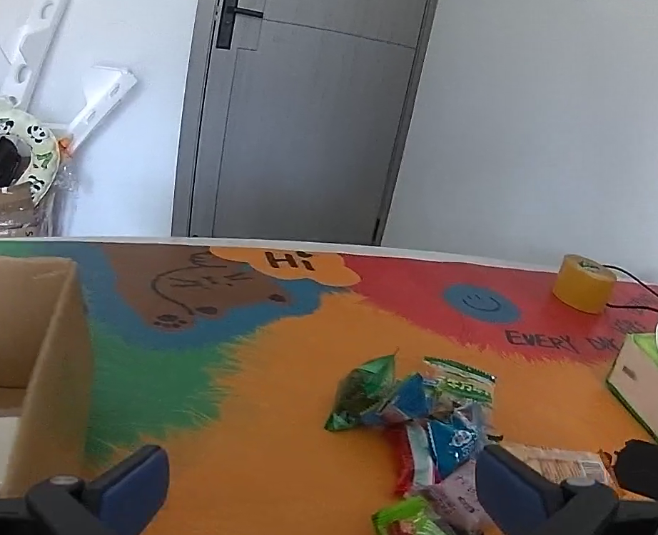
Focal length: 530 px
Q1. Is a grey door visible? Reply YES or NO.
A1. YES

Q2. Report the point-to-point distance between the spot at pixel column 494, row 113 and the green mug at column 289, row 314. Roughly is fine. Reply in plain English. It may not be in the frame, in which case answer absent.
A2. absent

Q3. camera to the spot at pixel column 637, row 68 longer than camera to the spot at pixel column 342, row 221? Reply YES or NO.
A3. NO

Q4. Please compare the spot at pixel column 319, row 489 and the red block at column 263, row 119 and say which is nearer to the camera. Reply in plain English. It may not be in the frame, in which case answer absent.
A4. absent

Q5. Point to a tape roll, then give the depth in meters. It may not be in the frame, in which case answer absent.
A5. column 584, row 284, 0.6 m

